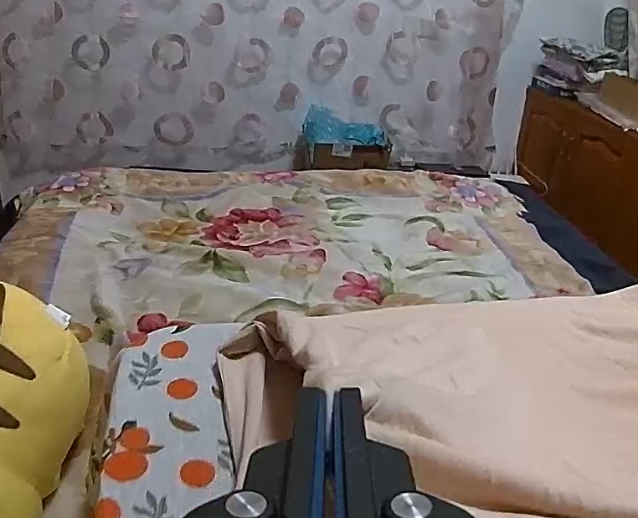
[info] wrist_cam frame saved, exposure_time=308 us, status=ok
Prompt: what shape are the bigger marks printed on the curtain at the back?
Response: they're round, like rings.

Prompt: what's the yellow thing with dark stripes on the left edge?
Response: looks like a plush toy

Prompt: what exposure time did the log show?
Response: the log shows an exposure time of 308 us.

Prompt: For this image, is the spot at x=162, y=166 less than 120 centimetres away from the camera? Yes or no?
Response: No.

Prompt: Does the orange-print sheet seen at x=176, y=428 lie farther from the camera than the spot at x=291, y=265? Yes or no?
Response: No.

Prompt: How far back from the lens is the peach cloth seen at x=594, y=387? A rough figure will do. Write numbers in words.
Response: Twenty-three centimetres.

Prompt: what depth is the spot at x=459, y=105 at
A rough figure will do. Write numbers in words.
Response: Two hundred fifteen centimetres.

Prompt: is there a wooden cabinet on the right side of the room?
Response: yes, there's a brown wooden cabinet on the right.

